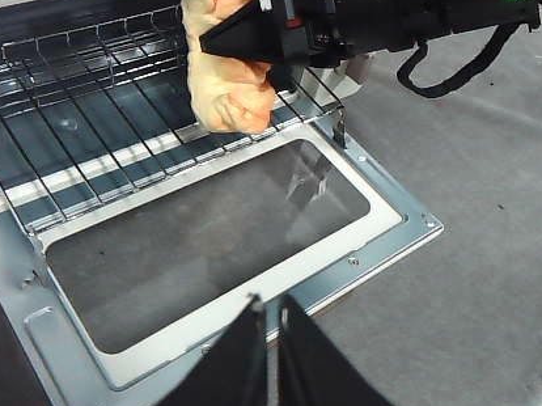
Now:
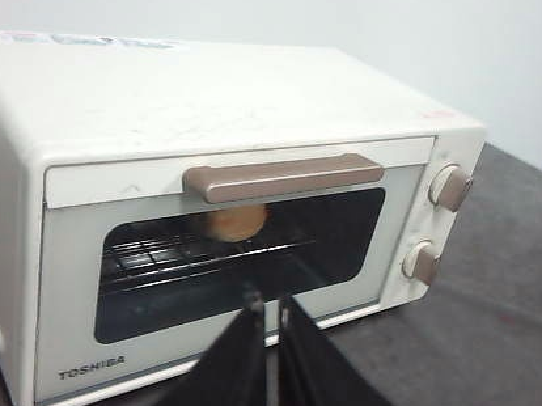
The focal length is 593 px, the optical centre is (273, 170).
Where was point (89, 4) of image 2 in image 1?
out of view
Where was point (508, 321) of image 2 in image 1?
[441, 107]
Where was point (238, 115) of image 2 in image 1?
out of view
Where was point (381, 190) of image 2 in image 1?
out of view
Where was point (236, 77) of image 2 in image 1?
out of view
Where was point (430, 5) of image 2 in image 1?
out of view
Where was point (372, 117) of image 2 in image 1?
out of view
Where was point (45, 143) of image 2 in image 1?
out of view
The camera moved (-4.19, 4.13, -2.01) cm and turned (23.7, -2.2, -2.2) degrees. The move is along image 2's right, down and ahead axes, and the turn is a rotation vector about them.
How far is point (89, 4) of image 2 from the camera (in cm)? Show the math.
In image 1: out of view, so can't triangulate
Depth ≈ 73.7 cm
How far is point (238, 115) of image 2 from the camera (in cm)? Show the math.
In image 1: out of view, so can't triangulate
Depth ≈ 38.5 cm
